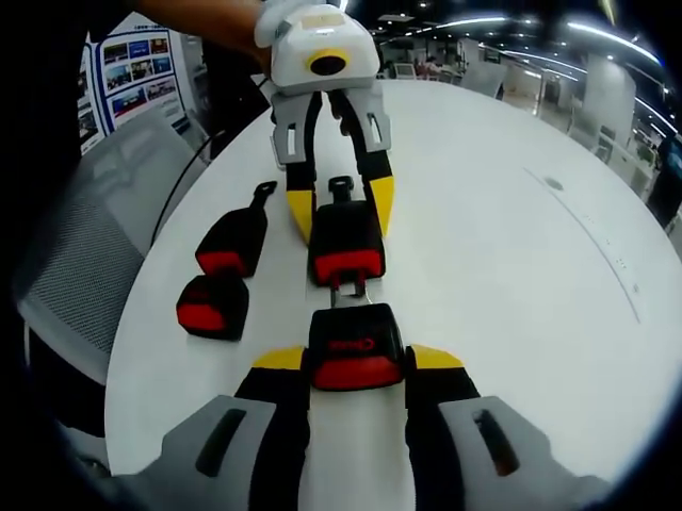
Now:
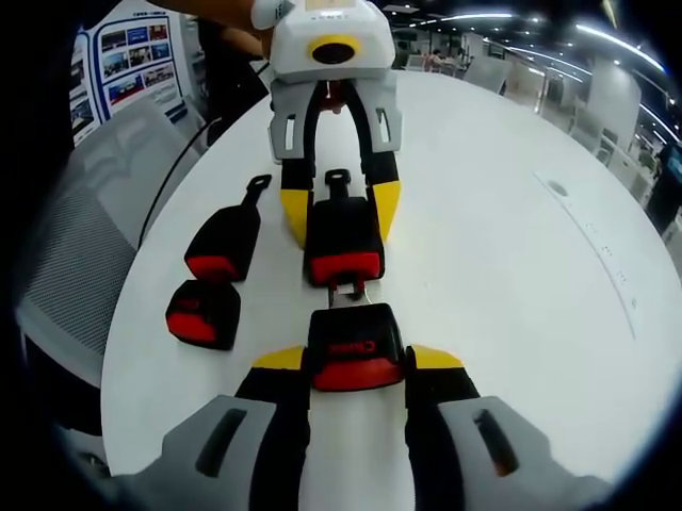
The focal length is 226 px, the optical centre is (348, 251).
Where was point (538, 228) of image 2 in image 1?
[535, 222]
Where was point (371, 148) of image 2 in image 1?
[365, 149]
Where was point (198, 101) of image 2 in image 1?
[201, 115]
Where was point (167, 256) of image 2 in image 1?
[177, 255]
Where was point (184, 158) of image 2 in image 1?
[192, 166]
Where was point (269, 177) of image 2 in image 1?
[274, 183]
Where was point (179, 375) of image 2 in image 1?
[186, 368]
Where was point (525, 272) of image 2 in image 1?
[523, 263]
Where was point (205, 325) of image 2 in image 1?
[214, 317]
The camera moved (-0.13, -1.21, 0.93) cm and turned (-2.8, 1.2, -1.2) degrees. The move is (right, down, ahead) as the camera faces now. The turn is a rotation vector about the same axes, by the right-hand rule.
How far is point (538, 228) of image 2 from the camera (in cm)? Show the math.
Same point in image 1: (535, 222)
Lens distortion: too large to triangulate
Depth: about 18.5 cm
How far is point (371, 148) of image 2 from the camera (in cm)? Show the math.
Same point in image 1: (365, 149)
Lens distortion: too large to triangulate
Depth: about 15.1 cm
